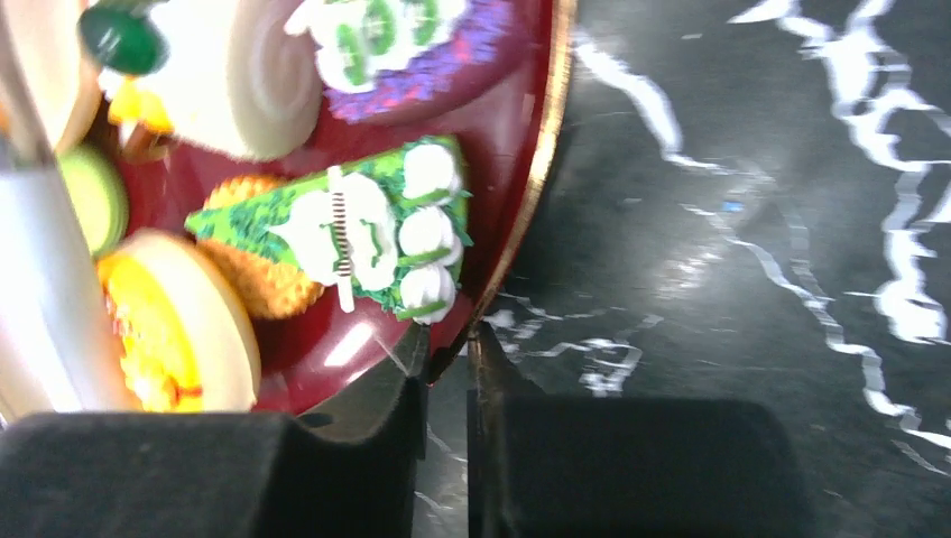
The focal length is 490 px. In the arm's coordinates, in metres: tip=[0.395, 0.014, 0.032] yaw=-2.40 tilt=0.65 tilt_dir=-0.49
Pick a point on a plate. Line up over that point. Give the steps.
Plate: pixel (322, 346)
Going straight down, the gripper lands at: (466, 311)
Gap right in the picture ~ -0.050 m
Gap up in the picture ~ -0.015 m
Picture right, in the arm's axes = (cos(yaw), sin(yaw)) = (cos(-2.40), sin(-2.40)) = (-0.737, -0.675)
Picture up, in the arm's axes = (-sin(yaw), cos(yaw)) = (0.675, -0.737)
Move = gap right * picture right + gap up * picture up = -0.050 * (-0.737, -0.675) + (-0.015) * (0.675, -0.737) = (0.027, 0.045) m
New position = tip + move = (0.395, 0.014) + (0.027, 0.045) = (0.422, 0.059) m
Length of the move = sqrt(0.027**2 + 0.045**2) = 0.052 m
Lined up already (within 0.02 m)? 0.052 >= 0.02, so no
